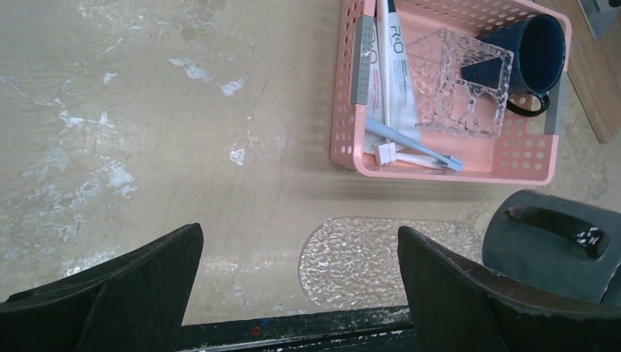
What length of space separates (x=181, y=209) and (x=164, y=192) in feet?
0.075

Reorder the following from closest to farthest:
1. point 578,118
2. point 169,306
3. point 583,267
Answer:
point 169,306
point 583,267
point 578,118

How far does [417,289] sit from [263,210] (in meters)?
0.258

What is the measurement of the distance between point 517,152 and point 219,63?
408 mm

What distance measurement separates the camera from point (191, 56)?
317 millimetres

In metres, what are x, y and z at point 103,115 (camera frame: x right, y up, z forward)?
(-0.186, 0.055, 0.295)

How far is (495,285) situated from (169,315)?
10.3cm

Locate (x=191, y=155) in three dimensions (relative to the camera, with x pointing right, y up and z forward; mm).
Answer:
(-118, 20, 326)

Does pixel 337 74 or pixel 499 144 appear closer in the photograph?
pixel 337 74

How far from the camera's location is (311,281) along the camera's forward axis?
38.9 cm

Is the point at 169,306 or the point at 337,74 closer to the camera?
the point at 169,306

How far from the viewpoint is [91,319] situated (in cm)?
7.5

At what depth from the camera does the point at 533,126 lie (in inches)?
16.93

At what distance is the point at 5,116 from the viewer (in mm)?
269

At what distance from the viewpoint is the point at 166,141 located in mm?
316

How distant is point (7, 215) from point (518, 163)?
0.573m

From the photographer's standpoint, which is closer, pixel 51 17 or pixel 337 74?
pixel 51 17

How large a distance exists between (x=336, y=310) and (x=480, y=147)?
0.307m

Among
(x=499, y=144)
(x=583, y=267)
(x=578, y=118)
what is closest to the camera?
(x=583, y=267)

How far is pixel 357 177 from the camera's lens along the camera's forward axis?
40.0 centimetres

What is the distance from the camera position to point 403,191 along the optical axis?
1.401 feet

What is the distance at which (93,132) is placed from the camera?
0.961 ft

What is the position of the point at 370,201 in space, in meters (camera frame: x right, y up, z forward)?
(0.075, -0.032, 0.410)
